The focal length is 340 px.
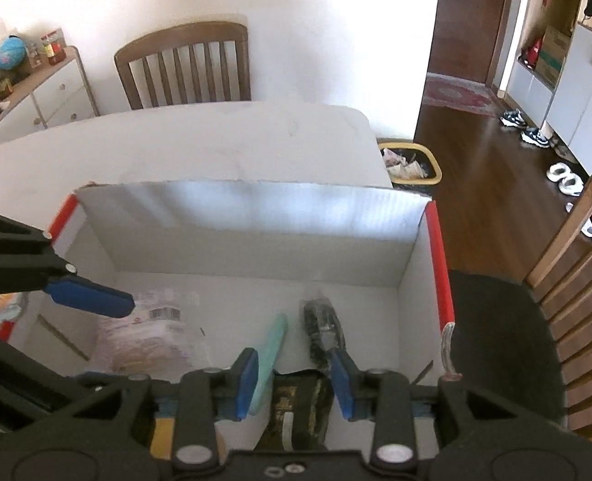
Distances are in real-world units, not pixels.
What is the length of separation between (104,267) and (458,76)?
298.4 centimetres

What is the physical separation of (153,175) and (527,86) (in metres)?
2.641

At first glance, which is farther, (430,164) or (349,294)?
(430,164)

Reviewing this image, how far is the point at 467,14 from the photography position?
197.0 centimetres

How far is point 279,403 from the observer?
0.203m

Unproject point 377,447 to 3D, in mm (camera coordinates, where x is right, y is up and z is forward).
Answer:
(16, -39, 55)

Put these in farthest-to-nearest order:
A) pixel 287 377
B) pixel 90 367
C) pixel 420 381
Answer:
pixel 90 367 > pixel 287 377 > pixel 420 381

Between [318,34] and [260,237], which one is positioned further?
[318,34]

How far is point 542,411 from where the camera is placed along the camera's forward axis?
1.505ft

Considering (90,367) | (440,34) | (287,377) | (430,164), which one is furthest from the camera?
(440,34)

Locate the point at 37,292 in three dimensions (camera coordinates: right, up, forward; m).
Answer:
(-0.182, -0.031, 0.187)

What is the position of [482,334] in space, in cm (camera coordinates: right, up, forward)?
(36.4, -17.4, 57.3)

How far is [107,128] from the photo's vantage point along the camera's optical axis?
51.6 cm

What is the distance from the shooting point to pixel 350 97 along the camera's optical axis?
3.770ft

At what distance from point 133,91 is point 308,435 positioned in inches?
46.42

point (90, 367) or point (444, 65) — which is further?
point (444, 65)

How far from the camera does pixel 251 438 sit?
0.209 meters

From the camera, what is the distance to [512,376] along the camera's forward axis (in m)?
0.513

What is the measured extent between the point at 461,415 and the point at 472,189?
1.716 meters

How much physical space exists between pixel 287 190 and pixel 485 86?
300.0 cm

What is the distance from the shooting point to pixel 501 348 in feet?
1.807

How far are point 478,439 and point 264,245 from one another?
0.741ft

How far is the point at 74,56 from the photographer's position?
95.2cm
